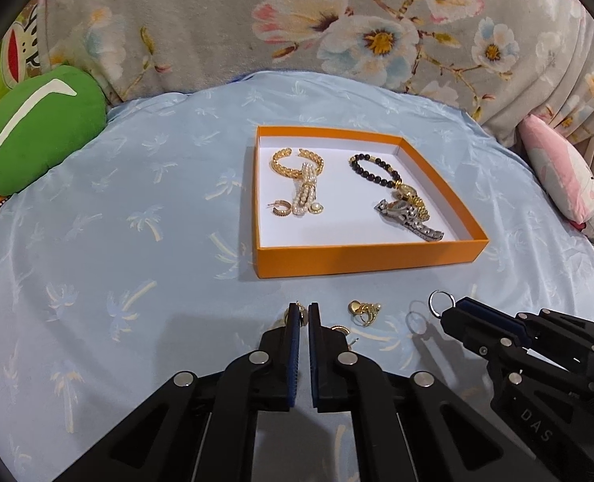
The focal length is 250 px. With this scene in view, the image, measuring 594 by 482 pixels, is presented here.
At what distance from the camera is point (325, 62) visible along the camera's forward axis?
0.419 meters

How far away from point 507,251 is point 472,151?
265 millimetres

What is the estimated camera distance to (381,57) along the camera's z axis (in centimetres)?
39.6

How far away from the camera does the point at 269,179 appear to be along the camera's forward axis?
254mm

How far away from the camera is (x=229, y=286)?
0.163 m

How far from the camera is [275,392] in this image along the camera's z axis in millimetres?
66

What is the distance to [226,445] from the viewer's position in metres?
0.041

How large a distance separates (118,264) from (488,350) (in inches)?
10.22

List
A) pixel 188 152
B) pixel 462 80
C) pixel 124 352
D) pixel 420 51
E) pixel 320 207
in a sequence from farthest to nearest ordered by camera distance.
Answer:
pixel 462 80
pixel 420 51
pixel 188 152
pixel 320 207
pixel 124 352

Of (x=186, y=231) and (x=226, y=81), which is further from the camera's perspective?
(x=226, y=81)

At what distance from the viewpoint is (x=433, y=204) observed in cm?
25.5

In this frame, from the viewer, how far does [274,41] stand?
0.367 m

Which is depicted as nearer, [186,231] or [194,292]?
[194,292]

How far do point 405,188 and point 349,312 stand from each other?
16.3cm

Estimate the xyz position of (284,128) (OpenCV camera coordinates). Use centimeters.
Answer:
(-1.6, -14.3, 28.8)

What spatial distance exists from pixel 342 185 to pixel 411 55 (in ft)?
1.397

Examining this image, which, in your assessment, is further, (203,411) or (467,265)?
(467,265)

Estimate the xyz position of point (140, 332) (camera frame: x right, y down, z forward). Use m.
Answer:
(-0.103, 0.059, 0.129)

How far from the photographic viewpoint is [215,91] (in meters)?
0.404

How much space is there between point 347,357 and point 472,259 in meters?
0.195

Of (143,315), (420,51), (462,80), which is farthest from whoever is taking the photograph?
(462,80)

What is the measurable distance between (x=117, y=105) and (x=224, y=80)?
267 millimetres

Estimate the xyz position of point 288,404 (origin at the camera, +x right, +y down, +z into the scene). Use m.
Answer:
(-0.003, 0.051, 0.064)
